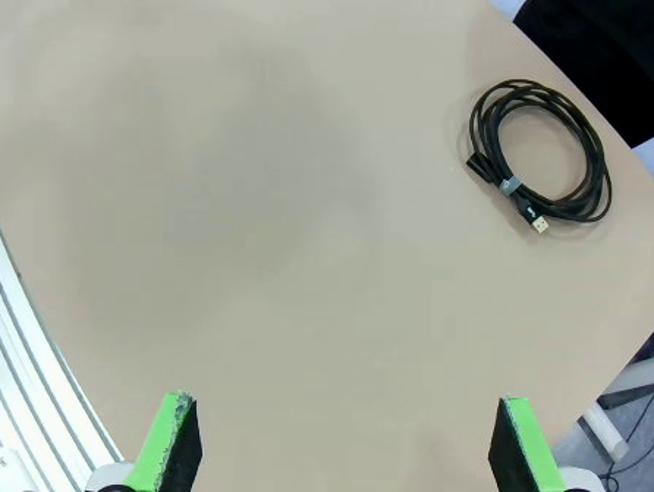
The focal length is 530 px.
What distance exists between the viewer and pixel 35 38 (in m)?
0.51

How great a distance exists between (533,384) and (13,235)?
491mm

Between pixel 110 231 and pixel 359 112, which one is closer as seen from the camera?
pixel 110 231

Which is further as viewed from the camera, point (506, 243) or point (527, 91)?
point (527, 91)

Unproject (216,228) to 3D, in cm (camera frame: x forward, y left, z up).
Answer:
(45.2, 9.6, 1.5)

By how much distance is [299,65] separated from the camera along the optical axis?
520mm

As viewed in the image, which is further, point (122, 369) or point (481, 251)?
point (481, 251)

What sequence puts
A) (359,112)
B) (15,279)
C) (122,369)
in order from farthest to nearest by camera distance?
(15,279) > (359,112) > (122,369)

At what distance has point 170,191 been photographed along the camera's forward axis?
1.507 ft

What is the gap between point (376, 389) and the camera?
0.42 meters

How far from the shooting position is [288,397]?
410 millimetres

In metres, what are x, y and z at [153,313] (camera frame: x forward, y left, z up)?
(0.421, 0.145, -0.056)

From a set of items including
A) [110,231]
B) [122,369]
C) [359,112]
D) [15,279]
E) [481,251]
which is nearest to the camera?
[122,369]

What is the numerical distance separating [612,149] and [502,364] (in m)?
0.29

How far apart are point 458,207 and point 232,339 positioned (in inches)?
9.35

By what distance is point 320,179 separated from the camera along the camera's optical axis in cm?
47.7

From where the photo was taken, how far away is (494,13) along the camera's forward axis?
581 mm

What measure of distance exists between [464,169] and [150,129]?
305 mm

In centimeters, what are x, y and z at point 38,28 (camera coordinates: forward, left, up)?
(51.2, 33.4, 25.4)

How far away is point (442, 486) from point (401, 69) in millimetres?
407

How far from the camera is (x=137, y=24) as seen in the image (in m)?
0.52

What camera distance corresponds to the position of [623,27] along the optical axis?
590 millimetres

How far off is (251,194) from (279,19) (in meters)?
0.21
